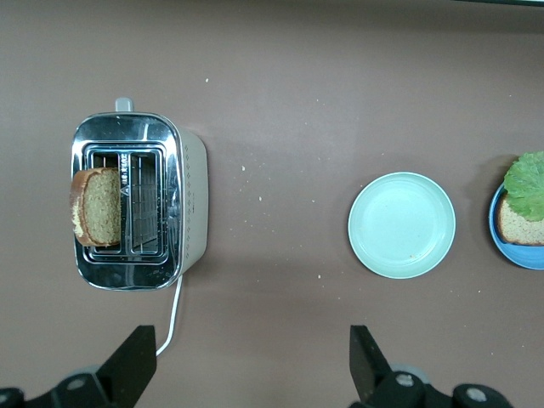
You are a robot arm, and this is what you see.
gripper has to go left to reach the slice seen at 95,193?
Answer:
yes
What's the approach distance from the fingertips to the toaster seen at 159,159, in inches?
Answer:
around 11.4 inches
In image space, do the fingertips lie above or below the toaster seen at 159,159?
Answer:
below
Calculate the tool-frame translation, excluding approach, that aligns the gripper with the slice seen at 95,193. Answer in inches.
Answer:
8.7 inches to the left and 2.3 inches up
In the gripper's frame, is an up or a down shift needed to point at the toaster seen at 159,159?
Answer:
up
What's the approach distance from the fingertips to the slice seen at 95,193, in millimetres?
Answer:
around 265 millimetres
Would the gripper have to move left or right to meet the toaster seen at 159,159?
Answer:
left
